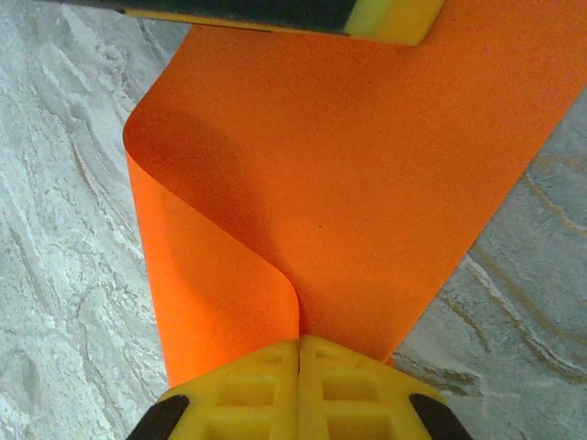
Question: Distance of the spot at pixel (125, 395) from the lens (centimeters)? Digits only.
Answer: 13.3

Question: For the spot at pixel (337, 313) and the spot at pixel (27, 402), which is farther from the camera?
Answer: spot at pixel (27, 402)

Question: What's the distance to the spot at pixel (517, 182) from the camera position (centimeters)? Digits only.
Answer: 7.4

Question: Of the spot at pixel (40, 427) and the spot at pixel (556, 396), which one is farther from the camera?
Answer: spot at pixel (40, 427)

